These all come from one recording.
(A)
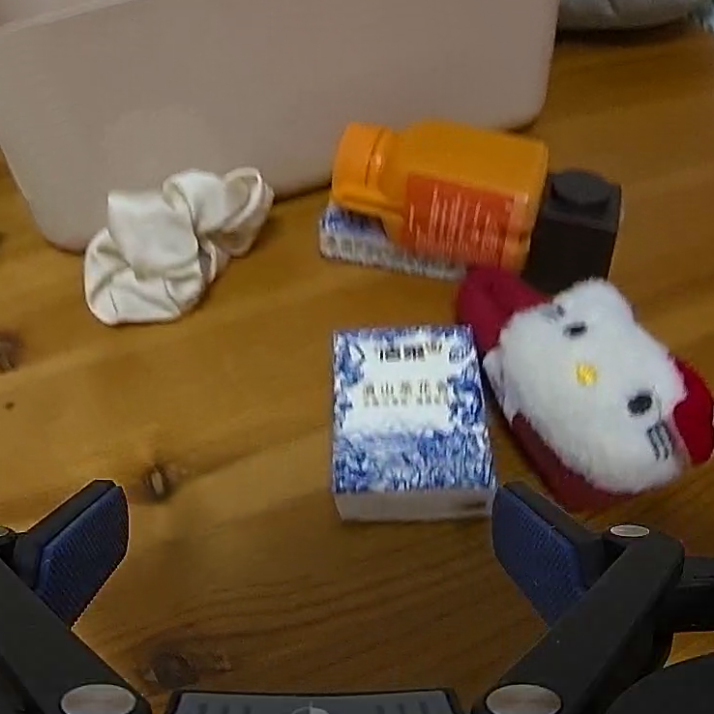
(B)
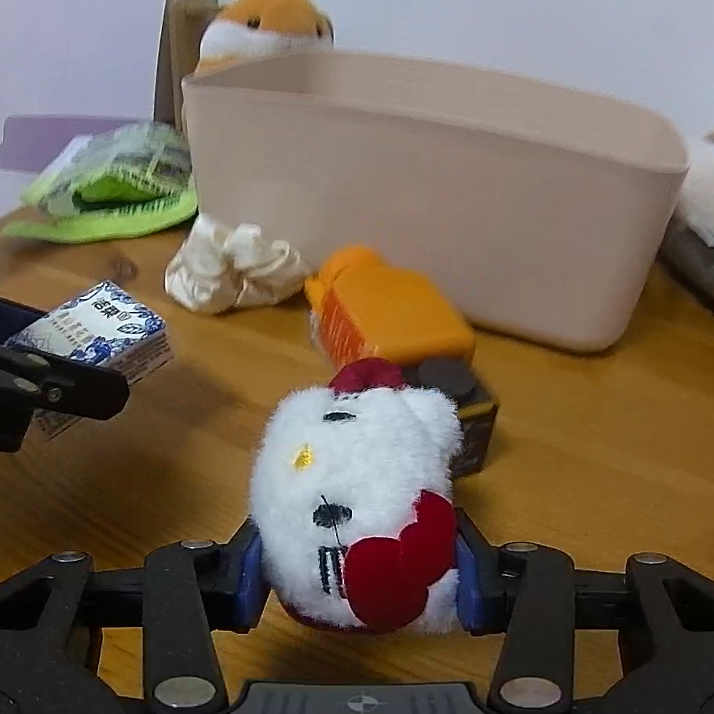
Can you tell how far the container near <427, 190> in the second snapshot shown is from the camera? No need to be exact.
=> From the lens, the container near <427, 190> in the second snapshot shown is about 11 in away.
